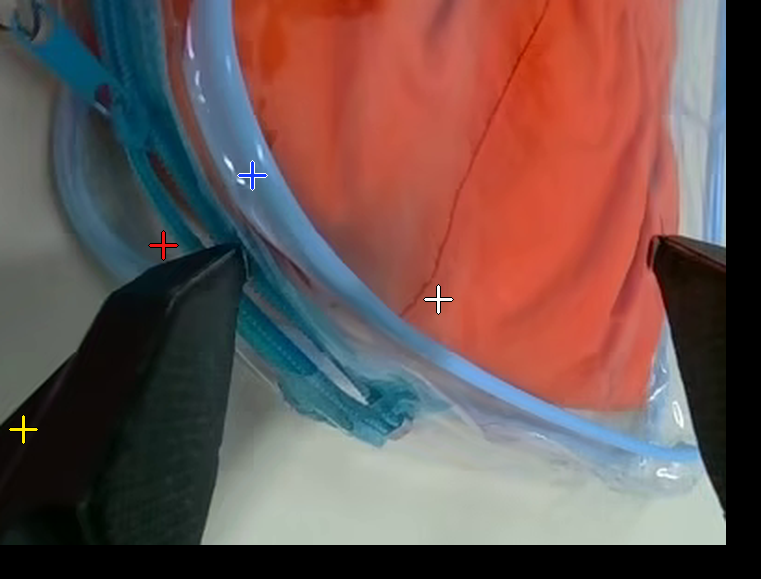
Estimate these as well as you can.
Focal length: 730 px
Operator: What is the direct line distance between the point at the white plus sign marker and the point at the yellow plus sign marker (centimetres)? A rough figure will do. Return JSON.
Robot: {"answer_cm": 8}
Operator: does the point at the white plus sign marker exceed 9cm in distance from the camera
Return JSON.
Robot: {"answer": true}
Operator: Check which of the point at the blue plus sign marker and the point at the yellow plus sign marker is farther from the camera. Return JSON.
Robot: {"answer": "point at the blue plus sign marker"}
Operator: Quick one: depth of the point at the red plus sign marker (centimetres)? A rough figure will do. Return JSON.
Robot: {"answer_cm": 12}
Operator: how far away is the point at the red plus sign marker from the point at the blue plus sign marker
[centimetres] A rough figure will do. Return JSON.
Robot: {"answer_cm": 3}
